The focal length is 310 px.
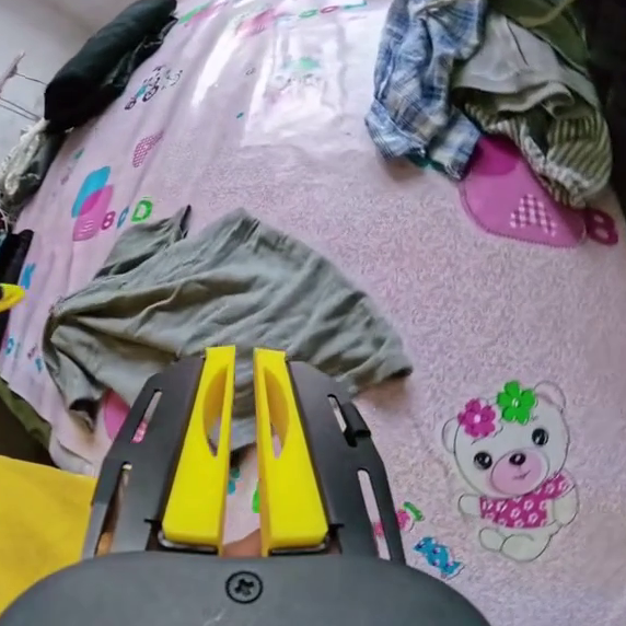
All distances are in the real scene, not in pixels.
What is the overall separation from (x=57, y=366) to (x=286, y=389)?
458mm

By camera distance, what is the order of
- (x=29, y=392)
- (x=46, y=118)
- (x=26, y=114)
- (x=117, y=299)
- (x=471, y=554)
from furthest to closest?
(x=26, y=114) > (x=46, y=118) > (x=29, y=392) > (x=117, y=299) > (x=471, y=554)

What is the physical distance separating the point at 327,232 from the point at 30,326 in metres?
0.677

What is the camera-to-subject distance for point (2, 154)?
0.978 metres

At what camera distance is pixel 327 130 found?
14.00 inches

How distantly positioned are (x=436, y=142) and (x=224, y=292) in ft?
0.908

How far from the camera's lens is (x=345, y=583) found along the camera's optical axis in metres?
0.042

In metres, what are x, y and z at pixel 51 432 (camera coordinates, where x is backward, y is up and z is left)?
(-0.372, -0.203, 0.442)

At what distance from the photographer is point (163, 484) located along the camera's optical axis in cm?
5.6

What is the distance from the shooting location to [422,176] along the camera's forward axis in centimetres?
30.1

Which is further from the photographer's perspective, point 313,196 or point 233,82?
point 233,82

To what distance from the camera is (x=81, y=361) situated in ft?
1.099

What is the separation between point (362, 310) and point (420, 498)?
166mm

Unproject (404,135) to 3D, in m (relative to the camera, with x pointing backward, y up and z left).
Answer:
(-0.302, 0.187, -0.105)

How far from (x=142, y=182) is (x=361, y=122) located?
0.367 m

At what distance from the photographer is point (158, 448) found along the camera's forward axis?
65 mm

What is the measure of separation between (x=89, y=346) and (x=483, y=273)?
466 mm

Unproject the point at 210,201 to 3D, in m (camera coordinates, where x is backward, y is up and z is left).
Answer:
(-0.375, 0.148, 0.127)

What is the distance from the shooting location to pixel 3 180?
2.293 ft

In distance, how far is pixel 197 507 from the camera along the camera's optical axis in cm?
5.5

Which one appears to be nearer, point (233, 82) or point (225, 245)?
point (225, 245)

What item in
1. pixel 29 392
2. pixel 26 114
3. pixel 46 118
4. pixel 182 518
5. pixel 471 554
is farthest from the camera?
pixel 26 114

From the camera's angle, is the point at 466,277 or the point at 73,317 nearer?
the point at 466,277
